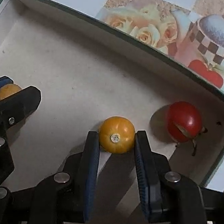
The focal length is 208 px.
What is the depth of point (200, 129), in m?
0.109
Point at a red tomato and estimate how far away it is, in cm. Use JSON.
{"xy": [184, 121], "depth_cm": 10.7}
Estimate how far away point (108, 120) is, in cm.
12.1
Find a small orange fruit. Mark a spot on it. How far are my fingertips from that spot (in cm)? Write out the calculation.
Where the fingertips would meet: pixel (117, 143), depth: about 12.9 cm
Small orange fruit: pixel (116, 134), depth: about 11.5 cm
Ahead = object depth - fingertip depth = 11.5 - 12.9 = -1.4 cm
Right of the fingertips: about -0.1 cm
Down from the fingertips: about -0.9 cm
Total distance = sqrt(ahead^2 + right^2 + down^2) = sqrt((-1.4)^2 + (-0.1)^2 + (-0.9)^2) = 1.7 cm
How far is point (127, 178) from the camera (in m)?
0.127
